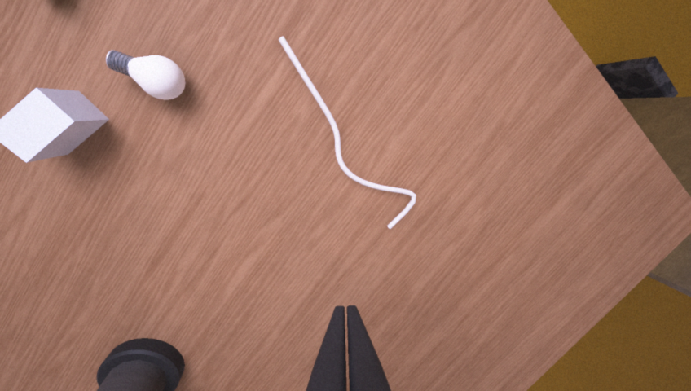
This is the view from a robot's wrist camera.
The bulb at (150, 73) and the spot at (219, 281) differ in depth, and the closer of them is the bulb at (150, 73).
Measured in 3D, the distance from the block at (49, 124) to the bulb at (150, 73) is 8.8 centimeters.
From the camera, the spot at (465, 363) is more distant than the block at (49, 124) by 22.6 centimeters.
